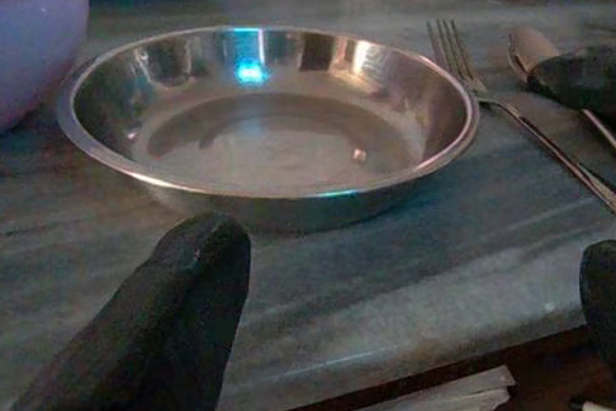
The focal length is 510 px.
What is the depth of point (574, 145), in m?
0.253
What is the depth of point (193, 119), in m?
0.223
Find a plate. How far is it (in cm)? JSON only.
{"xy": [269, 118], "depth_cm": 23.4}
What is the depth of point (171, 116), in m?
0.219
